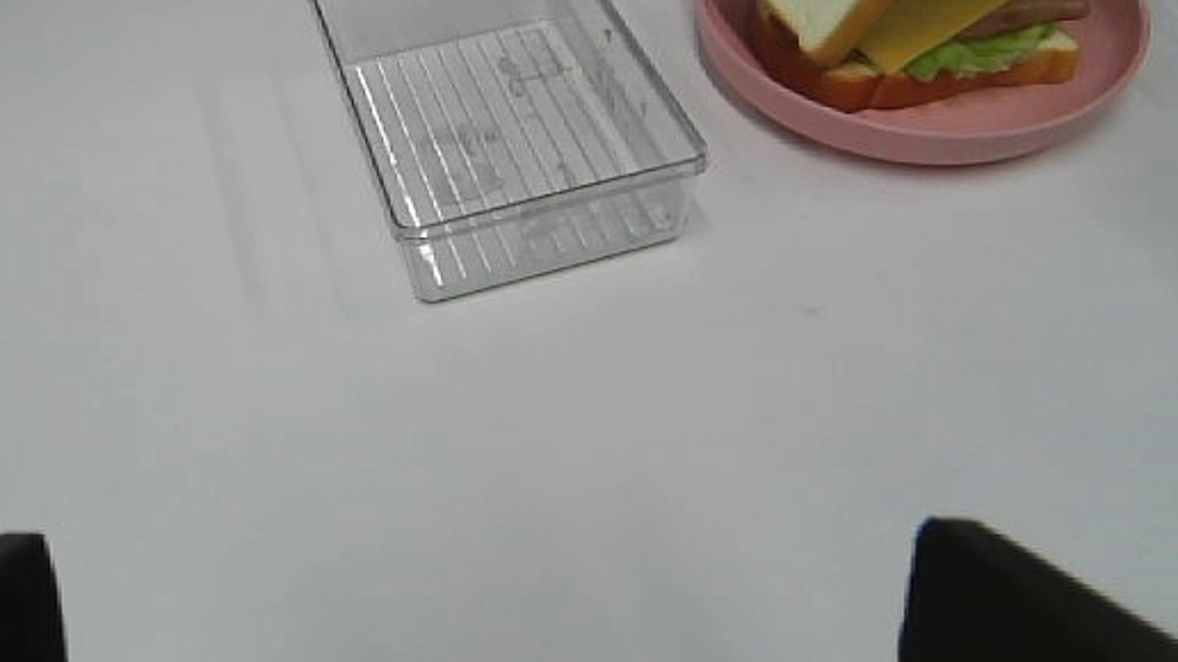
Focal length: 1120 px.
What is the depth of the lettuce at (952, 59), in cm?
52.4
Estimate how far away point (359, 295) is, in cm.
47.9
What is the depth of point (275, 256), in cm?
49.6
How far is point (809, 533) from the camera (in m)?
0.397
